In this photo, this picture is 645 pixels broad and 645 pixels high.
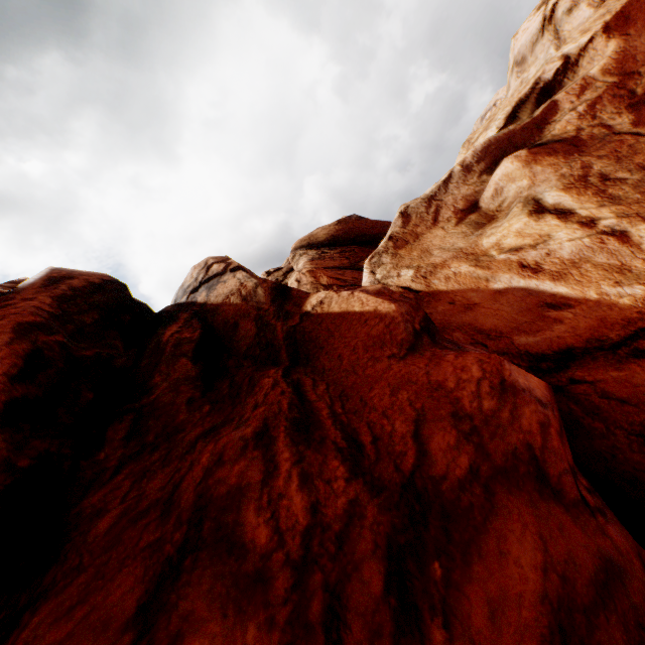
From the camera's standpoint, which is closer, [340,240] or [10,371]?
[10,371]

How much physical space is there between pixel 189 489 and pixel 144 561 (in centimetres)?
60

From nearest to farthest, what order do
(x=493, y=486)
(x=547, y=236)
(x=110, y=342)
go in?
(x=493, y=486)
(x=110, y=342)
(x=547, y=236)

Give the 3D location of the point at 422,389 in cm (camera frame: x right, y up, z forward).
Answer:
(112, -75, 362)

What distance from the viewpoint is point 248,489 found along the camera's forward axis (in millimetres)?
2719

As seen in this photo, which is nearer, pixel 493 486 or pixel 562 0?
pixel 493 486

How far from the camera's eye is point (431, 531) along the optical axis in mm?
2545

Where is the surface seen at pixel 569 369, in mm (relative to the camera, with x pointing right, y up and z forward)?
(4276, -810, 5574)

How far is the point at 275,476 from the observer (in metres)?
2.82

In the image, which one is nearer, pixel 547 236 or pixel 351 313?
pixel 351 313

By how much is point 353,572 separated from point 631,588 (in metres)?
2.51

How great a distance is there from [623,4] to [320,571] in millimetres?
12302

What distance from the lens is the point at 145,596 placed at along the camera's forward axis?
1992 millimetres

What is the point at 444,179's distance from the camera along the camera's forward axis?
898 centimetres

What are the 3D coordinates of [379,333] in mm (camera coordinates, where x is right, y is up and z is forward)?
(812, -151, 4598)

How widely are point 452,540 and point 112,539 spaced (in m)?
2.59

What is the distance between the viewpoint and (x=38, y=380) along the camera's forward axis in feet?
11.3

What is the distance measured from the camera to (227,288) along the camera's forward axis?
690cm

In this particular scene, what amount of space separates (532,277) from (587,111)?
449 centimetres

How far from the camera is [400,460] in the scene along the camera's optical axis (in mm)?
3027

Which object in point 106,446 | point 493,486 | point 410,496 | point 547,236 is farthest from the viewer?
point 547,236

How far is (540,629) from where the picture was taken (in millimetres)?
2369

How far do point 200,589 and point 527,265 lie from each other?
7615mm
